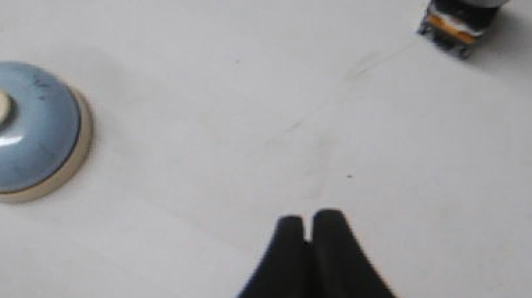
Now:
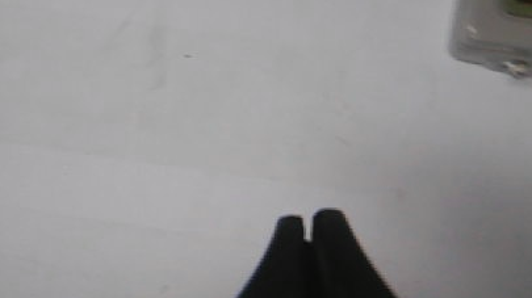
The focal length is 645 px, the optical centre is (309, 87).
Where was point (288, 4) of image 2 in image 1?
[456, 158]
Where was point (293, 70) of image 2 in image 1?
[446, 224]
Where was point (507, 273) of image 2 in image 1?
out of view
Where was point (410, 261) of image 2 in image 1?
out of view
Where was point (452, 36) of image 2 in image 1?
out of view
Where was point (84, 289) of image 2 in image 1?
out of view
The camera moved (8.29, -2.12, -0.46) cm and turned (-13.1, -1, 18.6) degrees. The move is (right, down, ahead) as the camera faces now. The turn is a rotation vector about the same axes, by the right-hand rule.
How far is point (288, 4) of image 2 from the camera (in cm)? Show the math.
Match in image 1: (456, 158)
Lens distortion: small
Without the rotation = (456, 158) rotated by (13.1, 1, -18.6) degrees = (460, -41)
Shift in x = 460 - 288 = 172 px
Pixels from centre = 460 - 309 = 151 px
Depth = (focal length * move right - pixels from centre * move ahead) / shift = (645 * 8.29 - 151 * (-0.46)) / 172 = (5347.05 - (-69.46)) / 172 = 5416.51 / 172 = 31.5 cm
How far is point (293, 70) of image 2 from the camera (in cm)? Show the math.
Match in image 1: (446, 224)
Lens distortion: small
Without the rotation = (446, 224) rotated by (13.1, 1, -18.6) degrees = (468, 25)
Shift in x = 468 - 293 = 175 px
Pixels from centre = 468 - 309 = 159 px
Depth = (focal length * move right - pixels from centre * move ahead) / shift = (645 * 8.29 - 159 * (-0.46)) / 175 = (5347.05 - (-73.14)) / 175 = 5420.19 / 175 = 31.0 cm
